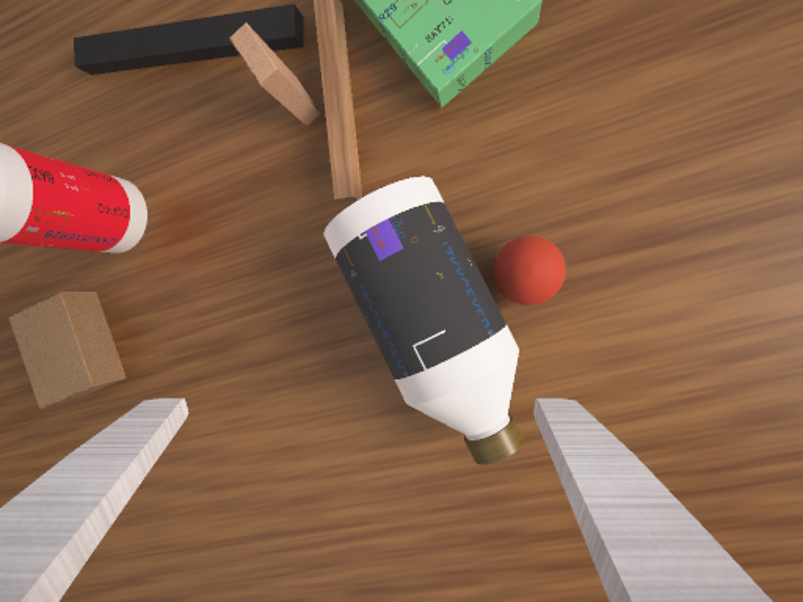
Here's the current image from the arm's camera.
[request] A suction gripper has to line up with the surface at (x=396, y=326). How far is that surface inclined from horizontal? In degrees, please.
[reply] roughly 24°
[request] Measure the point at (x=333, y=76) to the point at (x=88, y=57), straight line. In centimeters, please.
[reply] roughly 19 centimeters
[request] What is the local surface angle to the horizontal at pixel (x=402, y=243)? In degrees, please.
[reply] roughly 13°
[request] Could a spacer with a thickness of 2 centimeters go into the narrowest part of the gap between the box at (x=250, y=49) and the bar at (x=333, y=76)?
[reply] no
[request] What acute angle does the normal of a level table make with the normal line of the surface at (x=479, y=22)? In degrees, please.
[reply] roughly 0°
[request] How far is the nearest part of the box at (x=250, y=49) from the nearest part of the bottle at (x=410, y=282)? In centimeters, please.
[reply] roughly 9 centimeters
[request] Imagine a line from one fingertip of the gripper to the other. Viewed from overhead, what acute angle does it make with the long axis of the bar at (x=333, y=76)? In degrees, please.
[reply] roughly 84°
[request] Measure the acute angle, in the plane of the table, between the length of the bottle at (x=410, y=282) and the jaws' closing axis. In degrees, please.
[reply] roughly 63°
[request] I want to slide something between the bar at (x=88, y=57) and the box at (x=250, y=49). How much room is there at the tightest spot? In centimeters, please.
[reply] roughly 2 centimeters
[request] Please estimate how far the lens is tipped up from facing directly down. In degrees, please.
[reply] roughly 12°
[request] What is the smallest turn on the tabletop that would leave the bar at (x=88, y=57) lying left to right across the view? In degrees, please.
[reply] roughly 0°
